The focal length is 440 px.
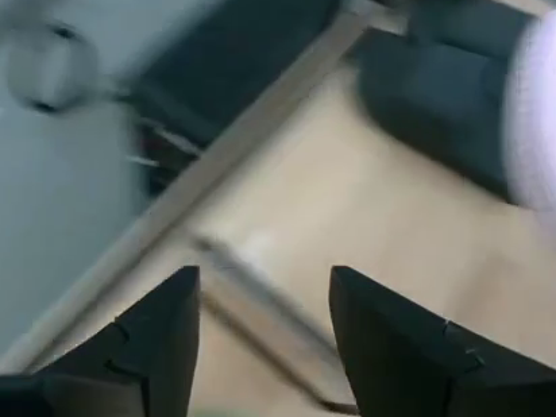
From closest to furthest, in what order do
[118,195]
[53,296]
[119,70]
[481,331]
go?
[481,331] → [53,296] → [118,195] → [119,70]

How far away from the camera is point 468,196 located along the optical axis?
42.6 centimetres

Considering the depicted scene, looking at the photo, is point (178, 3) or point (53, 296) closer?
point (53, 296)

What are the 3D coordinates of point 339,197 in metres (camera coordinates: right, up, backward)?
(0.052, 0.009, -0.393)

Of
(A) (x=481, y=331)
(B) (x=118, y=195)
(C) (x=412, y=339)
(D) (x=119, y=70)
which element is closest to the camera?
(C) (x=412, y=339)

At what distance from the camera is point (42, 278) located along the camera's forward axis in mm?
1216

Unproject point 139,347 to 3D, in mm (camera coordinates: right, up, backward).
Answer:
(-21, -21, -64)

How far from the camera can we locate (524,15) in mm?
450

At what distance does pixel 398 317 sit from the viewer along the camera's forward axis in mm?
79

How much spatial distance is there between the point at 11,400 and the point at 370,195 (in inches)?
15.11

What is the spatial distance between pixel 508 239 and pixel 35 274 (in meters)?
1.23

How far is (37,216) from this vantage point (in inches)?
50.30

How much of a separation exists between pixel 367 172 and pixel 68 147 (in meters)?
1.26

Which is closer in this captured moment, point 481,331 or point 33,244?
point 481,331

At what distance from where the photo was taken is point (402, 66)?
42.1cm

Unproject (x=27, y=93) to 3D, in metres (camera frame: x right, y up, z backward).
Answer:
(-0.846, 0.389, -1.388)

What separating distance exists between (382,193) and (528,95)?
0.21 metres

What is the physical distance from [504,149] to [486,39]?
0.342ft

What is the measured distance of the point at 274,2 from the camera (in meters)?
1.01

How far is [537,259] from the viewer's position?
43.5cm

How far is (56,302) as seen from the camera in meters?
1.20

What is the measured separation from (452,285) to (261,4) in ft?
2.74

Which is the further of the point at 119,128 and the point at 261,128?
the point at 119,128
